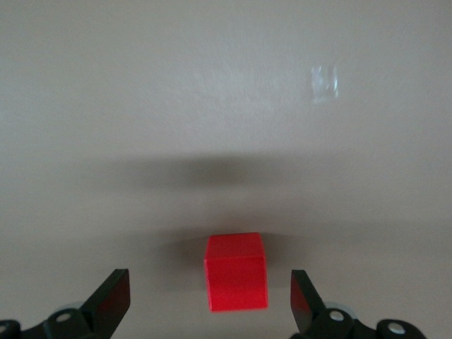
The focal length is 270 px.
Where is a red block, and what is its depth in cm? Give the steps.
Location: (234, 260)
Edges: (232, 234), (238, 309)
Size in the image = sqrt((238 - 232)^2 + (309 - 234)^2) = 75 px
Physical size: about 6.2 cm
Depth = focal length * physical size / size in the image = 270 * 6.2 / 75 = 22.3 cm
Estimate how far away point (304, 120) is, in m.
0.243
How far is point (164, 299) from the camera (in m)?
0.271
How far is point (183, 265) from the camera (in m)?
0.266
